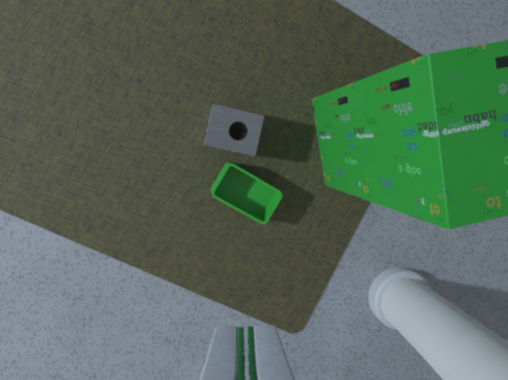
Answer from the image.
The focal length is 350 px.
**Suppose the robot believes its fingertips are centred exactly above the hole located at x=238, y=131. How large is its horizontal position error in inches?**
3.0

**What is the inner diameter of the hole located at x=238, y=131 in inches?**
0.9

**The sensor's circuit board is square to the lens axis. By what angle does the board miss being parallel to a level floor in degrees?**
12

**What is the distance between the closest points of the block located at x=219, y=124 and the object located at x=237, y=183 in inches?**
0.6

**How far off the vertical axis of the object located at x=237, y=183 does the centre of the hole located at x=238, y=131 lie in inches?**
3.2

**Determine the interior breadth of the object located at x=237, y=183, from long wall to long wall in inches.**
1.7

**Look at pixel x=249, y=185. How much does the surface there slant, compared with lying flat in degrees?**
0

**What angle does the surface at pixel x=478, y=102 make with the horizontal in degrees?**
0

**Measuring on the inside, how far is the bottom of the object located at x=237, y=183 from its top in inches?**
1.3

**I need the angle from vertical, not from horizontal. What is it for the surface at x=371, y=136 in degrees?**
0

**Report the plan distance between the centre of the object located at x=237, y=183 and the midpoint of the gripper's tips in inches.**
1.9

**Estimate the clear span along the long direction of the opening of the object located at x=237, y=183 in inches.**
3.0

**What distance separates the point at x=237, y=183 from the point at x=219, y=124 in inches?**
3.8

